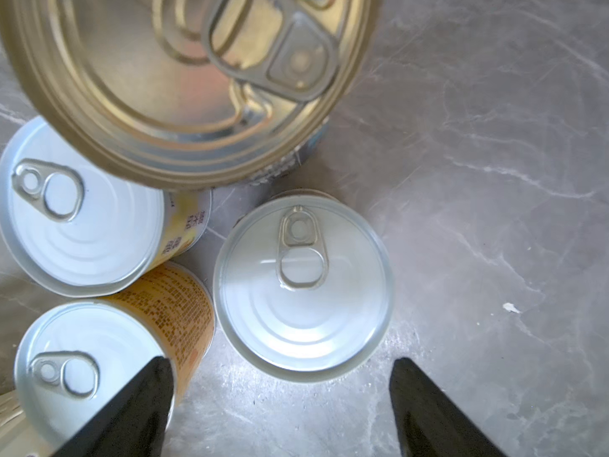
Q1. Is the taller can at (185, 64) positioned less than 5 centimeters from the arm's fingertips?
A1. Nope.

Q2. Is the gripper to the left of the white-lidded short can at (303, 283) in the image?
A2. Yep.

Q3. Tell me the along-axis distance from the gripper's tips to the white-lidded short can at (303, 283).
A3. 3.4 centimeters or so.

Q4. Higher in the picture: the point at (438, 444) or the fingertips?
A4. The fingertips are higher in the picture.

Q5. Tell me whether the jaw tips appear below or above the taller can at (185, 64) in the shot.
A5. In the shot, the jaw tips are below the taller can at (185, 64).

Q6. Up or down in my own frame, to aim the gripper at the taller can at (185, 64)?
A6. You'd move up.

